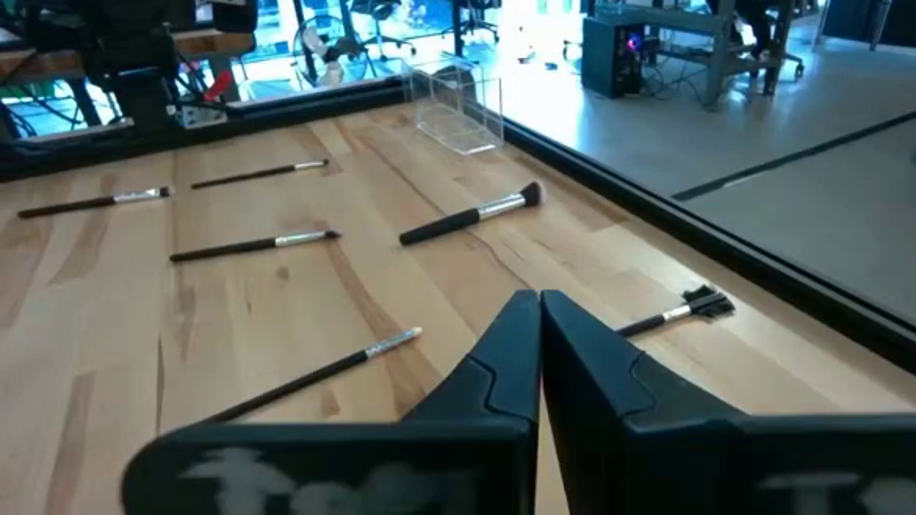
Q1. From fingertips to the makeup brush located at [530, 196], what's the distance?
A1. 343 mm

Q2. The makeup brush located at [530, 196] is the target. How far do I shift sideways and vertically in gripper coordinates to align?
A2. 17 mm right, 75 mm down

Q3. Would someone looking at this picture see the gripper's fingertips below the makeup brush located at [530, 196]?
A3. yes

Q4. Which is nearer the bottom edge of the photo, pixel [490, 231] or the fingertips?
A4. the fingertips

